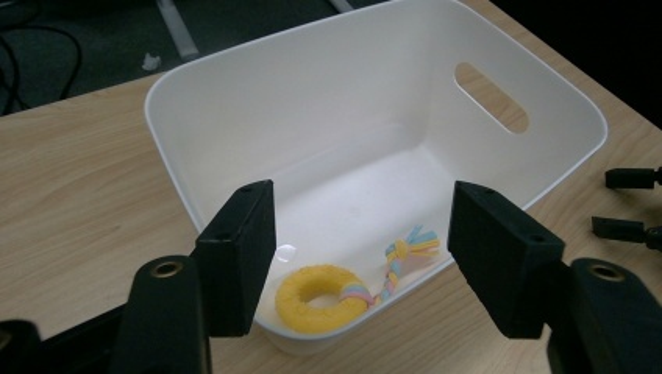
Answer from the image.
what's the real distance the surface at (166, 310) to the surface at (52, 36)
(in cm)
178.3 centimetres
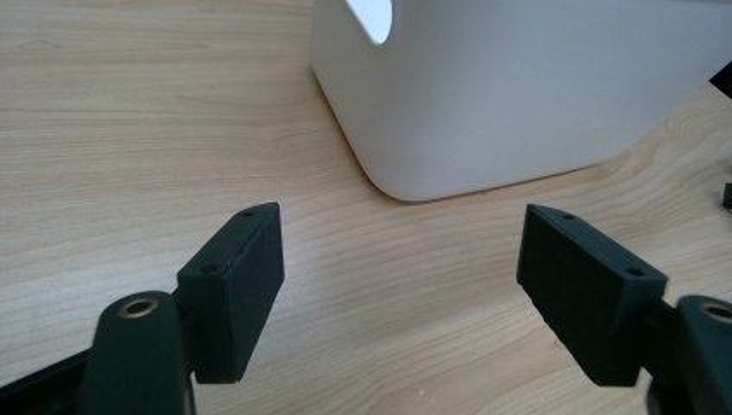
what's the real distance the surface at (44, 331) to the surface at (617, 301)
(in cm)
20.3 centimetres
